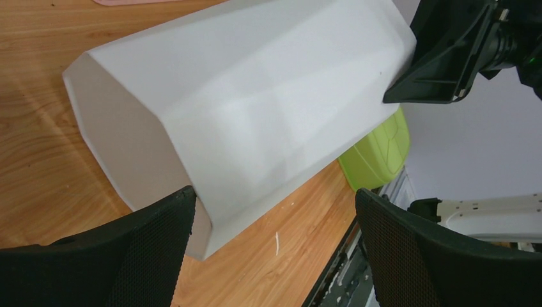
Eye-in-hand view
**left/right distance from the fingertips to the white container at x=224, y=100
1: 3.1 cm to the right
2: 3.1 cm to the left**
2

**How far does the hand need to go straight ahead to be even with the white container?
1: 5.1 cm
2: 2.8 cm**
1

